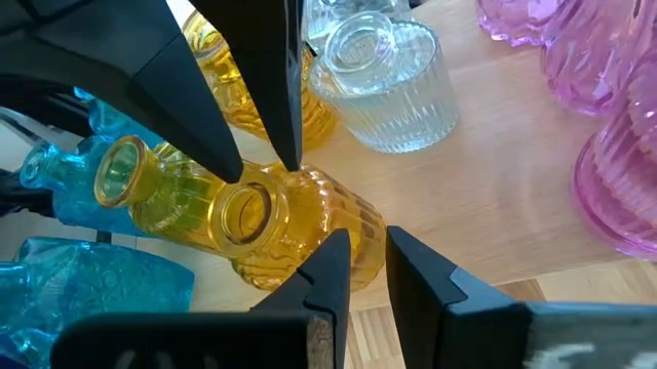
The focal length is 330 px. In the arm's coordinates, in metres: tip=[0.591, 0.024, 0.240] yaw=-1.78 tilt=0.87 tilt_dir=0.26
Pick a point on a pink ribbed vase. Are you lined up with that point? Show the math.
Pink ribbed vase: at (614, 178)
Going straight down, the gripper lands at: (432, 275)
Offset right in the picture ~ 0.078 m
Offset up in the picture ~ 0.022 m
Picture right, in the arm's axes = (cos(yaw), sin(yaw)) = (cos(-1.78), sin(-1.78)) = (-0.208, -0.978)
Picture up, in the arm's axes = (-sin(yaw), cos(yaw)) = (0.978, -0.208)
Move = offset right * picture right + offset up * picture up = 0.078 * (-0.208, -0.978) + 0.022 * (0.978, -0.208) = (0.005, -0.081) m
Target = tip + move = (0.591, 0.024) + (0.005, -0.081) = (0.596, -0.057) m
Distance to move = sqrt(0.005**2 + (-0.081)**2) = 0.081 m
Lined up (within 0.02 m)? 0.081 >= 0.02, so no
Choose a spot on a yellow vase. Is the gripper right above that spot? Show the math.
Yellow vase: at (208, 45)
Going straight down, the gripper lands at: (432, 275)
Offset right in the picture ~ -0.082 m
Offset up in the picture ~ 0.111 m
Picture right, in the arm's axes = (cos(yaw), sin(yaw)) = (cos(-1.78), sin(-1.78)) = (-0.208, -0.978)
Picture up, in the arm's axes = (-sin(yaw), cos(yaw)) = (0.978, -0.208)
Move = offset right * picture right + offset up * picture up = -0.082 * (-0.208, -0.978) + 0.111 * (0.978, -0.208) = (0.126, 0.057) m
Target = tip + move = (0.591, 0.024) + (0.126, 0.057) = (0.717, 0.081) m
Distance to move = sqrt(0.126**2 + 0.057**2) = 0.138 m
Lined up (within 0.02 m)? 0.138 >= 0.02, so no
